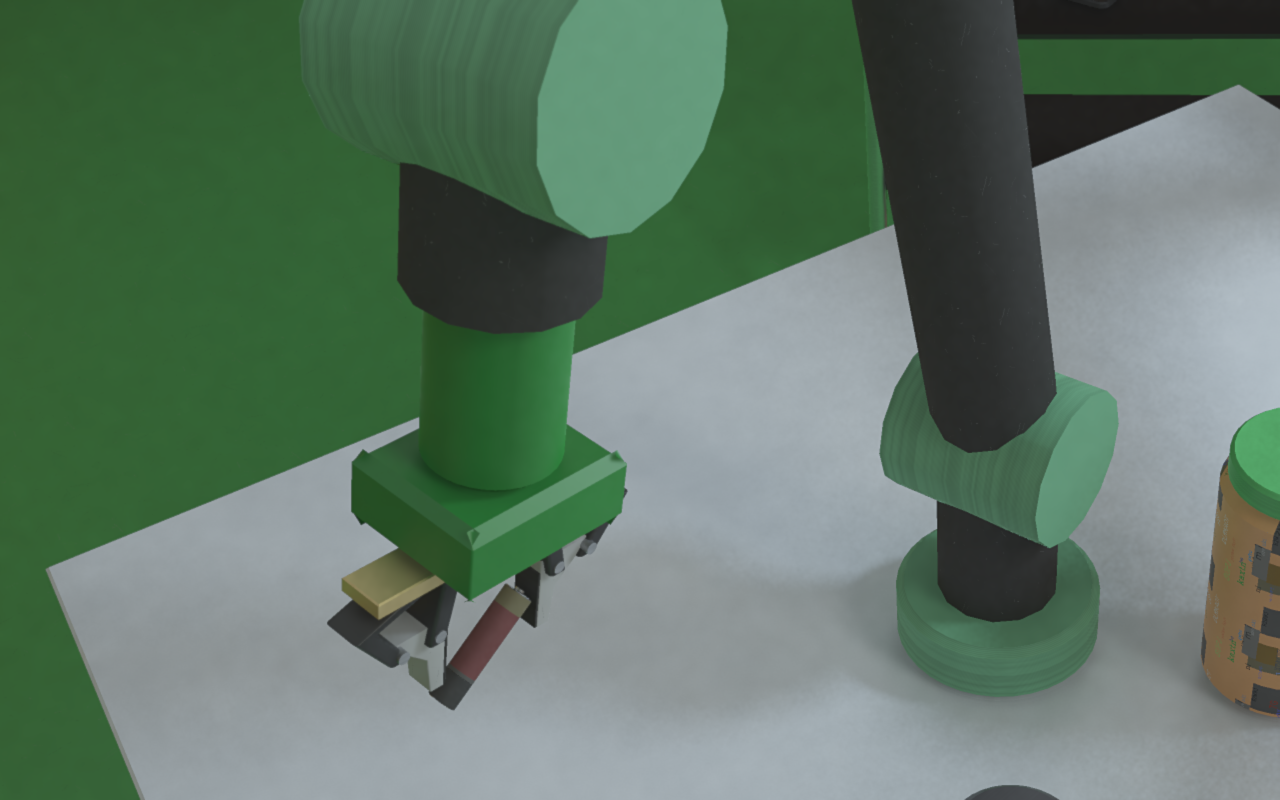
Distance of the battery at [481, 645] from the lens?
Answer:
around 639 millimeters
Distance of the point at [127, 620] from the lens?
Answer:
around 1083 millimeters
Distance of the point at [1242, 671] from the lens?
Answer:
around 931 millimeters
Distance of the point at [1010, 380] from the lens?
Answer:
around 854 millimeters
Distance of the point at [1271, 489] from the lens?
Answer:
around 863 millimeters
Distance of the point at [523, 20] from the lens?
Answer:
around 472 millimeters
